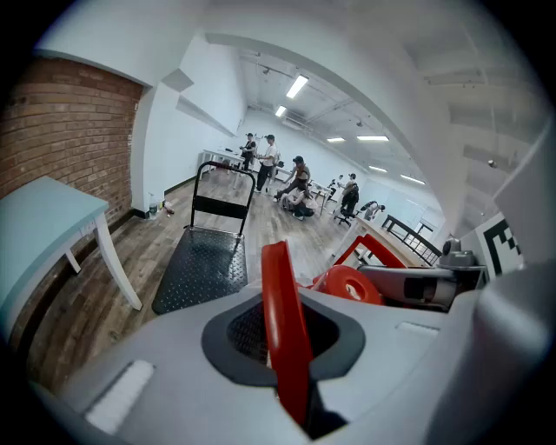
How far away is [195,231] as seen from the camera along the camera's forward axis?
111.0cm

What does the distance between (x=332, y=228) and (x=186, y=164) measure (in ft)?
11.613

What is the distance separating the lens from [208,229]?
118.6 centimetres

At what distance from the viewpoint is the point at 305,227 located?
2.601m

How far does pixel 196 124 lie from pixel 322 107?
13.221 feet

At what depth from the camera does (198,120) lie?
184.4 cm

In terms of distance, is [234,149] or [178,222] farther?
[234,149]

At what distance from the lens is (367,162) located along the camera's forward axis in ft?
18.412

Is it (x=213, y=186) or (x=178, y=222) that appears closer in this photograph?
(x=178, y=222)

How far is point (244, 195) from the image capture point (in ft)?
9.470

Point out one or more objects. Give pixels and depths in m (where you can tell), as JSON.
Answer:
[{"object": "red handle strip", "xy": [282, 322]}, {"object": "black flat platform", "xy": [201, 262], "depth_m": 0.879}, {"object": "cap", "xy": [347, 284]}]

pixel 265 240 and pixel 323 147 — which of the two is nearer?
pixel 265 240

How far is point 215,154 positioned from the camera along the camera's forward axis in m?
2.585

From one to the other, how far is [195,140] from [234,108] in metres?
2.322

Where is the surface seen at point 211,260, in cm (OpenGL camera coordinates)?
(-49.8, -29.3, -93.1)

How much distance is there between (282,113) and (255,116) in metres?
1.230

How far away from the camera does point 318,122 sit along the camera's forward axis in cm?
480.3

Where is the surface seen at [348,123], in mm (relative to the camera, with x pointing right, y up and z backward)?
(2713, 3689, -3826)
